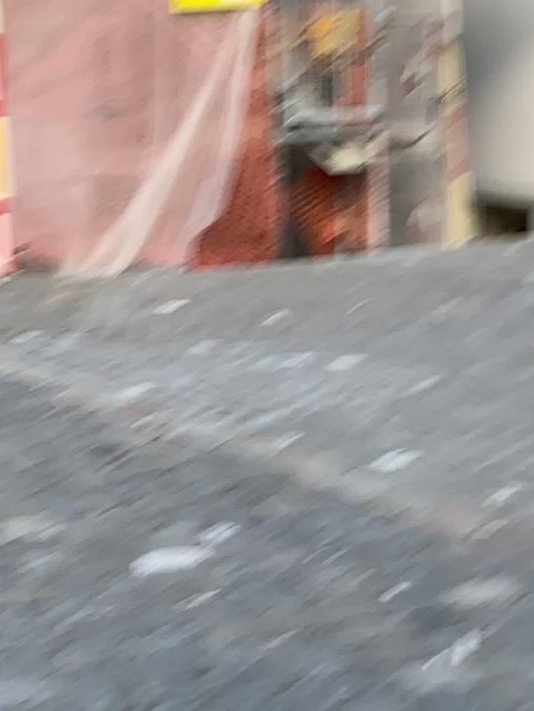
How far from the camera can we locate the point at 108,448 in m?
4.66

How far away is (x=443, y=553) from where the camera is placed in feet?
11.8

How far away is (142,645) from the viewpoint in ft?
9.92

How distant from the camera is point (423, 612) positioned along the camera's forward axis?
10.5 feet

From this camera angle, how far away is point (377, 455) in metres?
4.53
